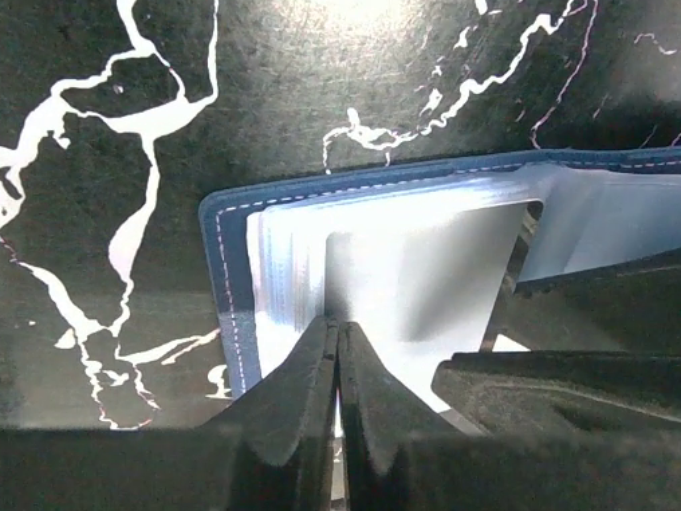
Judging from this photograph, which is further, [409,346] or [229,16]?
[409,346]

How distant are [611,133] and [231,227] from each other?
0.10m

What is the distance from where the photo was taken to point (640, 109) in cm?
14.0

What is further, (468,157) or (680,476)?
(468,157)

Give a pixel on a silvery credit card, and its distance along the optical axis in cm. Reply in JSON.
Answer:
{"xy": [430, 286], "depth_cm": 15.4}

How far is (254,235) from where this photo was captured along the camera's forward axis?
0.13m

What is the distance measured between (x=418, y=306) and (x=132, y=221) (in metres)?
0.08

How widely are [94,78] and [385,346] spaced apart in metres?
0.10

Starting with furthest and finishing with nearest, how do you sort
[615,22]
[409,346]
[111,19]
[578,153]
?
1. [409,346]
2. [578,153]
3. [615,22]
4. [111,19]

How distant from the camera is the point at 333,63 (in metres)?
0.11

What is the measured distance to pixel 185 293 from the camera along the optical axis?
0.14 m

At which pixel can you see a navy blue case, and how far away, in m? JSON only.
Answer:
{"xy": [225, 264], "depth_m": 0.138}

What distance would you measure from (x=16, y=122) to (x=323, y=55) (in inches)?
2.19

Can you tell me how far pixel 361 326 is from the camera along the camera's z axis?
145 millimetres

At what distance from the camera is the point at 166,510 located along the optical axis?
31 millimetres

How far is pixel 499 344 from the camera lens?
0.576ft

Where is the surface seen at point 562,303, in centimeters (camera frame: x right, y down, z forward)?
(5.9, 1.3, 15.4)

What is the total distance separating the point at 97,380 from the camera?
0.526 feet

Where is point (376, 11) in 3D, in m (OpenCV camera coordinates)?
(0.006, -0.044, 0.104)
